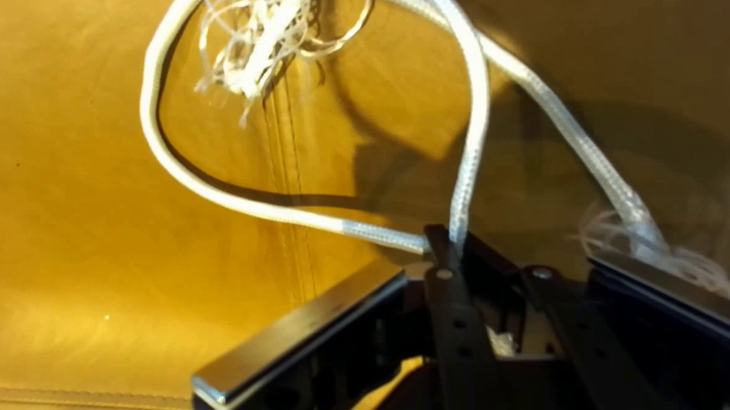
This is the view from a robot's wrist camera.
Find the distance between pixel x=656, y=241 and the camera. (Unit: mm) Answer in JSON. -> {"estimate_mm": 183}
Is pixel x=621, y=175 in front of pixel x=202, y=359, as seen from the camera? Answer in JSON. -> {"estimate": true}
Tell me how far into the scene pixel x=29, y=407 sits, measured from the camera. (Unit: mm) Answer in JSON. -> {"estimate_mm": 259}
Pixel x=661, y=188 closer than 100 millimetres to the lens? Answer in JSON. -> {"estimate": false}
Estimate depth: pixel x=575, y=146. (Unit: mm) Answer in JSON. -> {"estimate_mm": 173}
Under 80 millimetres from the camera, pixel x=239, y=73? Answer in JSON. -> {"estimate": false}
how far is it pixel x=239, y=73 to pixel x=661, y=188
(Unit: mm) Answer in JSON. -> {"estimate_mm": 174}
